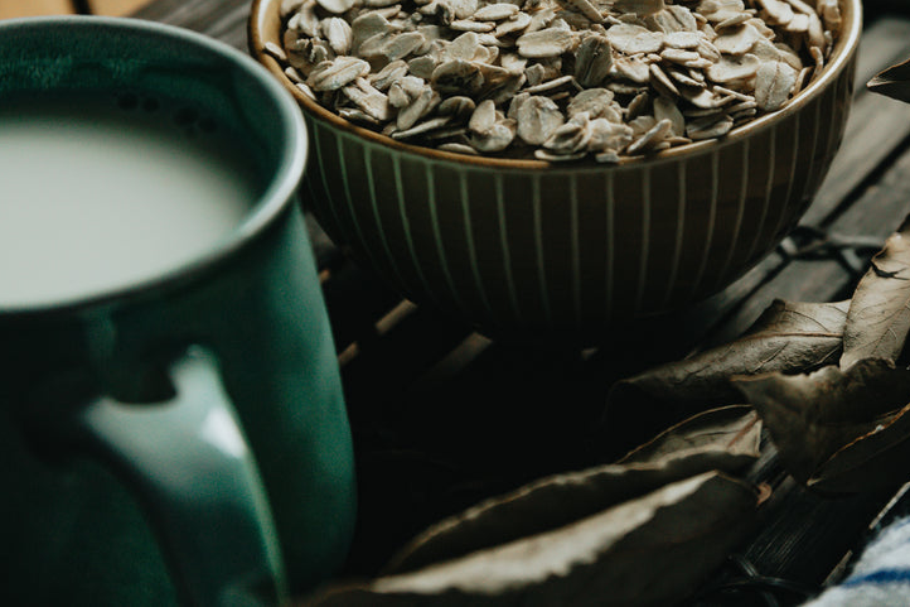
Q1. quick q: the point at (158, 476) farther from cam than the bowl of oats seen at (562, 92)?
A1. no

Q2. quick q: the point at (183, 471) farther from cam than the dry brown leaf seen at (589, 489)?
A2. no

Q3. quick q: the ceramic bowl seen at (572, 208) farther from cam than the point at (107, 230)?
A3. yes

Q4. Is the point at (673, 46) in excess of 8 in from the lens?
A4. yes

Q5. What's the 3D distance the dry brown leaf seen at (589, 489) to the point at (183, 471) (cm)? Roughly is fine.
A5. 8 cm

